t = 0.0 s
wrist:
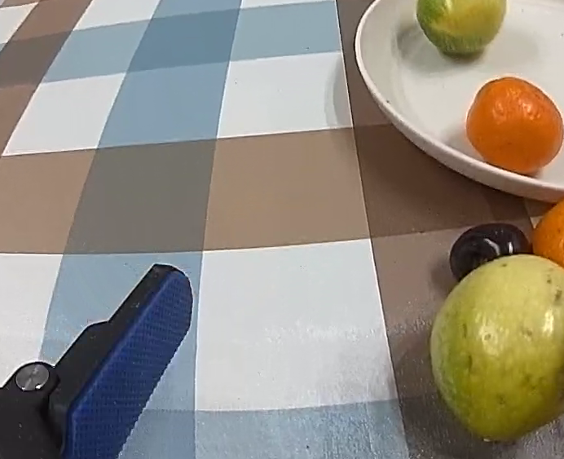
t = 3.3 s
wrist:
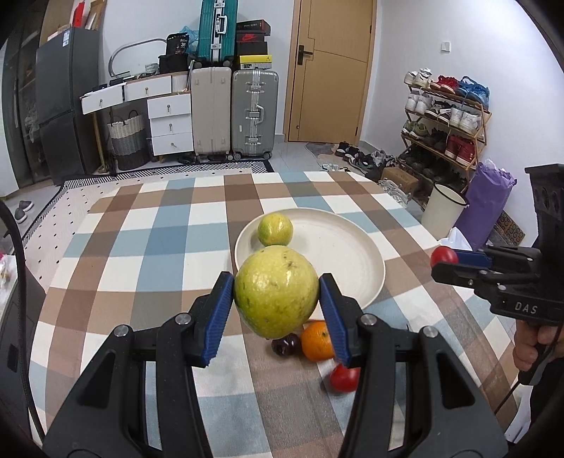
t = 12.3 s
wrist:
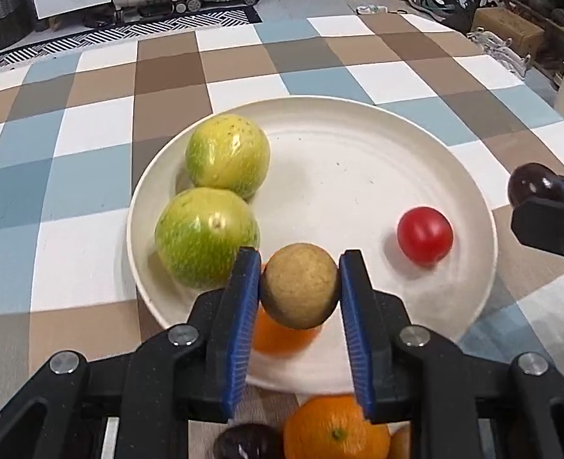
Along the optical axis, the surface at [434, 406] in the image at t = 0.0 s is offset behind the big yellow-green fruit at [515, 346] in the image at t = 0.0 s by 37 mm.
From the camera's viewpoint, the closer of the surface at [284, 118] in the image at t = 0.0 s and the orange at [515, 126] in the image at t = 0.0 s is the orange at [515, 126] in the image at t = 0.0 s.
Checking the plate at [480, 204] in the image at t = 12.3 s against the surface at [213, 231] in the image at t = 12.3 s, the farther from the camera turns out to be the plate at [480, 204] in the image at t = 12.3 s.
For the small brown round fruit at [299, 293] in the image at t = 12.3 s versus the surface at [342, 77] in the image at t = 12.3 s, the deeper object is the surface at [342, 77] in the image at t = 12.3 s.
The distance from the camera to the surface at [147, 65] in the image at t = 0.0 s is 283 mm.
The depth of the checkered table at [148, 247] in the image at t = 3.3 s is 283 mm.
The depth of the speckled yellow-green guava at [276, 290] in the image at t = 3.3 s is 99 mm.
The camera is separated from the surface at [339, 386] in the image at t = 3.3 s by 143 mm.
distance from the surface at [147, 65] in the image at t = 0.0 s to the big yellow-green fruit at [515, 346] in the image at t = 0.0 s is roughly 253 mm
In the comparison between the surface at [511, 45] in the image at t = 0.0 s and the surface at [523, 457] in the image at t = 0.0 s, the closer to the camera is the surface at [523, 457] in the image at t = 0.0 s.
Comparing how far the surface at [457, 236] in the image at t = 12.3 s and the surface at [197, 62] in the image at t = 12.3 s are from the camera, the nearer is the surface at [457, 236] in the image at t = 12.3 s.
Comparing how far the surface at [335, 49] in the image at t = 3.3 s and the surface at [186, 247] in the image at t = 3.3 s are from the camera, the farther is the surface at [335, 49] in the image at t = 3.3 s.
